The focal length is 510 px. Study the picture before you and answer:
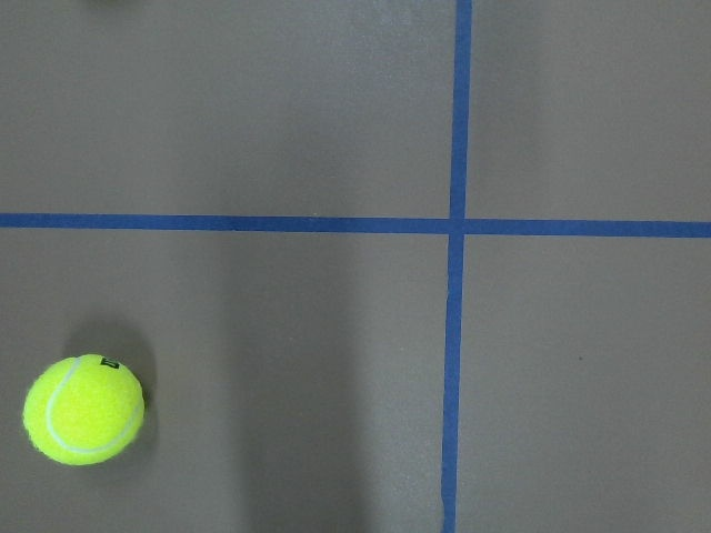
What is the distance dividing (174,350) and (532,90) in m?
0.292

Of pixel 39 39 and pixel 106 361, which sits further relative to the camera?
pixel 39 39

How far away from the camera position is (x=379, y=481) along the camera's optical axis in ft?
1.133

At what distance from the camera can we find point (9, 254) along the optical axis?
0.359 meters

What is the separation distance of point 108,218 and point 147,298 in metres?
0.061

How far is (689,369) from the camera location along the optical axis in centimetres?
32.5

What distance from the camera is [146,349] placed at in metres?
0.354

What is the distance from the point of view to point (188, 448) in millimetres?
355

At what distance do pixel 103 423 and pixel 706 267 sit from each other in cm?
38.1

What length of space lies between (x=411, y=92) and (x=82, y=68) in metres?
0.224

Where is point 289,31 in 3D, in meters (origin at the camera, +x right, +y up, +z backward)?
(-0.043, 0.153, -0.336)

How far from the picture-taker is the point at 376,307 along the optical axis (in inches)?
13.37

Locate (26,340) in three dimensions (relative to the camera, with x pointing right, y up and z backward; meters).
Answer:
(-0.233, -0.054, -0.361)

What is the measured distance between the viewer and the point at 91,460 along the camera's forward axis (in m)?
0.305

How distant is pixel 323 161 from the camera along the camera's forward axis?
0.338m

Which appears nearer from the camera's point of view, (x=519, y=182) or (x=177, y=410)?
(x=519, y=182)

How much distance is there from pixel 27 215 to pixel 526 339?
350 mm

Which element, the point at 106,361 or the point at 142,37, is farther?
the point at 142,37

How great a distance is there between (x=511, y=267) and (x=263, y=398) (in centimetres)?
18.7

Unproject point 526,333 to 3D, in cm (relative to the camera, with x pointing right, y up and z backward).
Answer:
(11.1, -4.5, -33.3)

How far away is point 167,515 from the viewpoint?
1.177 feet
